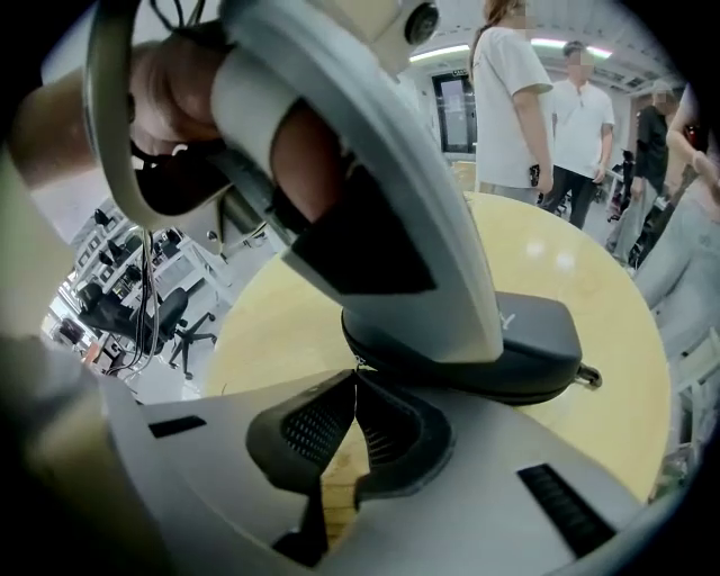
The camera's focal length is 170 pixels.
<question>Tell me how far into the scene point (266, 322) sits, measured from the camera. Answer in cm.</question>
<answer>The depth is 19.0 centimeters.</answer>
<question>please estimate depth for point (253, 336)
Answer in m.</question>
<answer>Its depth is about 0.178 meters.</answer>
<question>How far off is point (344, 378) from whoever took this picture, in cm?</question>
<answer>Somewhere near 8.1 centimeters.</answer>
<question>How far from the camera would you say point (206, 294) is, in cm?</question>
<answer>Around 184.7 centimeters.</answer>
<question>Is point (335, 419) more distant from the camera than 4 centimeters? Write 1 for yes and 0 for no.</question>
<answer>1</answer>
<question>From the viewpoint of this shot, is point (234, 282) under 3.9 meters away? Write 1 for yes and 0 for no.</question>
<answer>1</answer>
